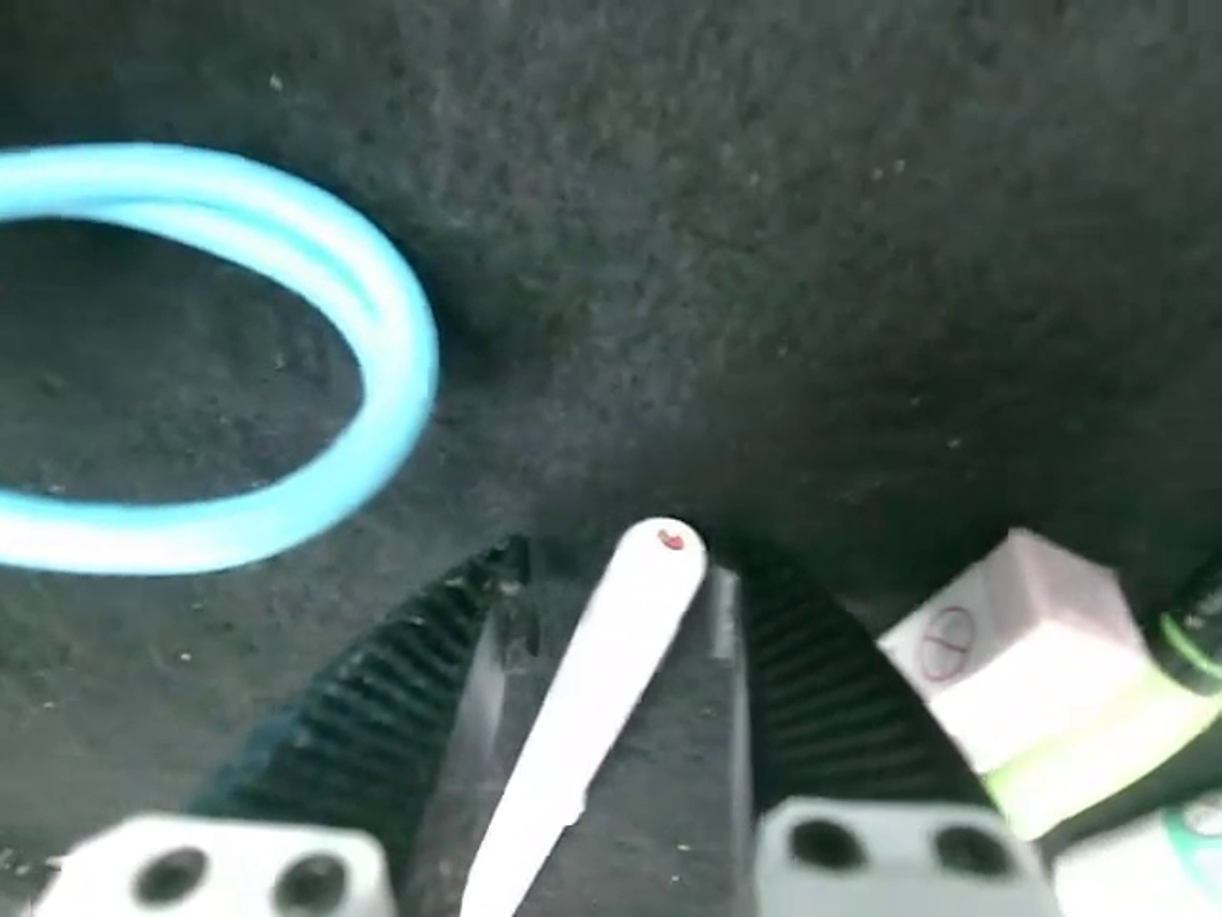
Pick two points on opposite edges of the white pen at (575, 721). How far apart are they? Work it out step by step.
Actual size ≈ 1.4 cm
Edge pixels: (543, 705), (615, 740)
Size in pixels = √((615 − 543)² + (740 − 705)²) = 80 px
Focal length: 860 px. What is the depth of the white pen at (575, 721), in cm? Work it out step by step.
Depth = focal length × actual size / size in pixels = 860 × 1.4 / 80 = 15.1 cm
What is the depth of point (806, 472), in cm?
10.6
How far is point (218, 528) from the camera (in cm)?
8.7
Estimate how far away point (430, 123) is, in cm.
8.7
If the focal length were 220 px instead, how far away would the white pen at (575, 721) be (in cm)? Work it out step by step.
Depth = focal length × actual size / size in pixels = 220 × 1.4 / 80 = 3.9 cm
